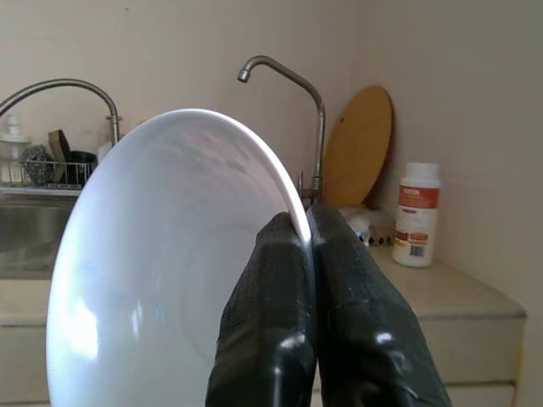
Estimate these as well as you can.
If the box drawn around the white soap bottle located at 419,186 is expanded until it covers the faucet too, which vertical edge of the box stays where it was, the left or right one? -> right
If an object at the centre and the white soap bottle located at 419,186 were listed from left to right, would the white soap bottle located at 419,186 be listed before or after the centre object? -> after
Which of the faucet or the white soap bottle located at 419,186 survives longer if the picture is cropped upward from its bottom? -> the faucet
